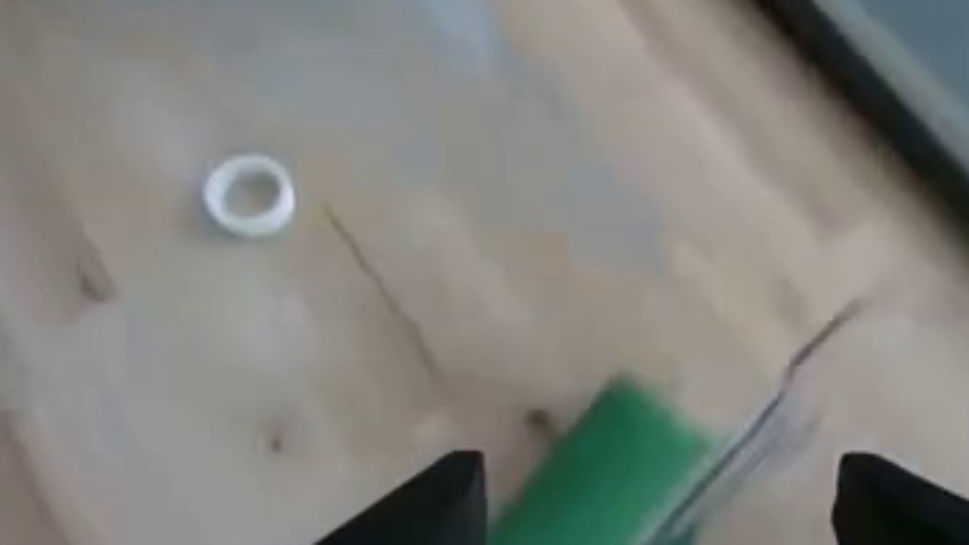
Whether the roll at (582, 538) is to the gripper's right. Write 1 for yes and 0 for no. 0
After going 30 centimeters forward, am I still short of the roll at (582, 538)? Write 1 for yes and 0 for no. 0
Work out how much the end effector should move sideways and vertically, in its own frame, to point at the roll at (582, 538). left: 1.1 centimeters / down: 11.8 centimeters
